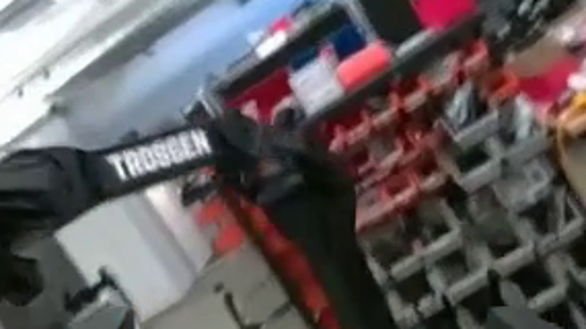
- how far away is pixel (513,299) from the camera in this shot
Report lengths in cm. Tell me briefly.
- Measured from the camera, pixel (513,299) is 213.9 centimetres away.
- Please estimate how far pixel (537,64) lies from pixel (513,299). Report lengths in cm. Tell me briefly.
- The estimated distance from pixel (513,299) to pixel (537,64) is 85.4 centimetres.
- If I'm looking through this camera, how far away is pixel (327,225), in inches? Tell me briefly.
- The camera sees pixel (327,225) at a depth of 23.4 inches.
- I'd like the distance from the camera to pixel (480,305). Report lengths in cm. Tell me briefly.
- Measured from the camera, pixel (480,305) is 216.6 centimetres away.
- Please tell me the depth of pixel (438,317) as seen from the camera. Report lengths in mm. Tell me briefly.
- In this image, the depth of pixel (438,317) is roughly 2202 millimetres.
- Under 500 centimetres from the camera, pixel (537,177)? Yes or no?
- Yes
